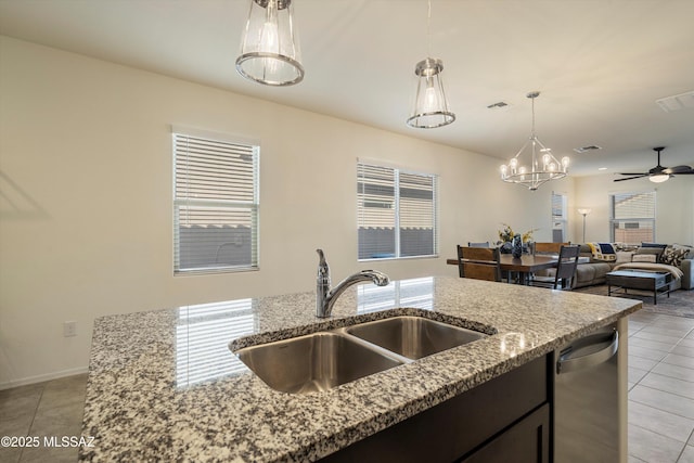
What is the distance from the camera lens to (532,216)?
7.26 m

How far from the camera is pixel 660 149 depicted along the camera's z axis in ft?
18.4

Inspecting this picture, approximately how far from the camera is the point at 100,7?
2.08 meters

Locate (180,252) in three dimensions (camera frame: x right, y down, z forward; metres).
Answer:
(-1.62, 0.20, 3.12)

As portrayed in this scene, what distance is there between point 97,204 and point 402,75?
2.93 metres

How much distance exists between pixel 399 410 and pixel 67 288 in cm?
314

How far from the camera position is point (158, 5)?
2072 mm

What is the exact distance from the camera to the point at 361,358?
1005 mm

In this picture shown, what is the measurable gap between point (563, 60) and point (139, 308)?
4.27 meters

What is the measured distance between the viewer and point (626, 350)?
1.33 metres

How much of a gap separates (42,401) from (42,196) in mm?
1520

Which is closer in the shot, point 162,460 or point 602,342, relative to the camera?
point 162,460

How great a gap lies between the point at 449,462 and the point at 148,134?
333 centimetres

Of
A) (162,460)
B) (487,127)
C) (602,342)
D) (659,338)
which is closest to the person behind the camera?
(162,460)

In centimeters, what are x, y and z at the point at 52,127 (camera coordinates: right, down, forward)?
(-236, -84, 257)

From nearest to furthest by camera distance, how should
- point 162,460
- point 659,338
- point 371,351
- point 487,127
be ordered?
point 162,460
point 371,351
point 659,338
point 487,127

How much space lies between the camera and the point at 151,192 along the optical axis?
2.94 m

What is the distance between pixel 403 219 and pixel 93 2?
403 centimetres

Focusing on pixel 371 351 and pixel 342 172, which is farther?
pixel 342 172

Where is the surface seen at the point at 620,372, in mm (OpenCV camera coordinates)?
(1106, 569, 1294)

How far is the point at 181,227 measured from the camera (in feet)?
10.3

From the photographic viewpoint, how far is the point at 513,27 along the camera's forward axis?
7.45 feet
